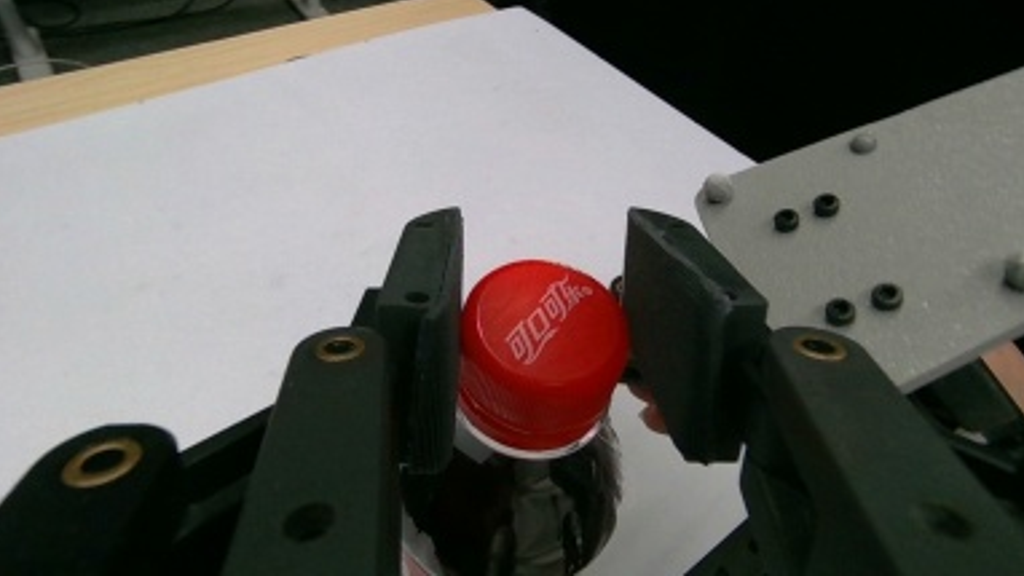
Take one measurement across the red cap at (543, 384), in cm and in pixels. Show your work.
Actual span ≈ 3.9 cm
Edges: (541, 452), (547, 264)
Span in pixels = √((547 − 541)² + (452 − 264)²) = 188 px
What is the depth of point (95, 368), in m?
0.30
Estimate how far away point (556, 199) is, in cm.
43.9
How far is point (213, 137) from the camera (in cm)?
42.5
